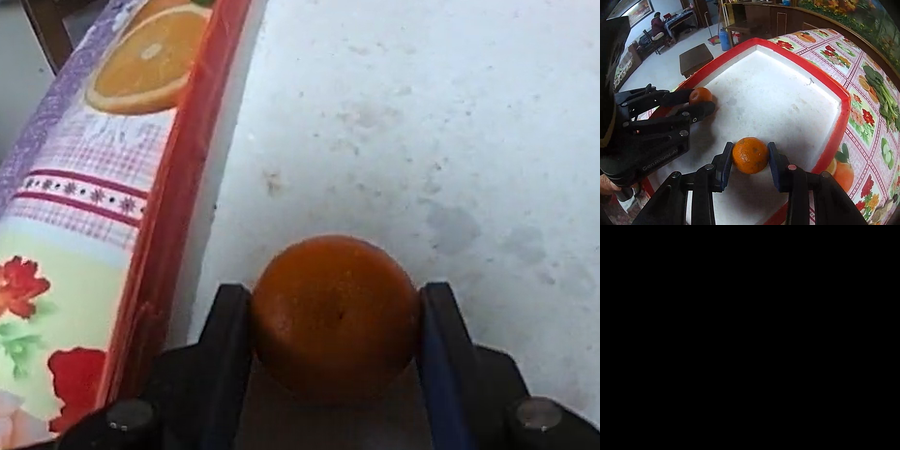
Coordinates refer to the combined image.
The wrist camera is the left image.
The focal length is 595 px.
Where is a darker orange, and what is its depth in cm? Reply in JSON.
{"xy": [336, 316], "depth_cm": 10.5}
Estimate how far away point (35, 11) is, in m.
0.695
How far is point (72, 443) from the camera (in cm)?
7.0
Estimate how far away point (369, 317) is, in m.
0.106
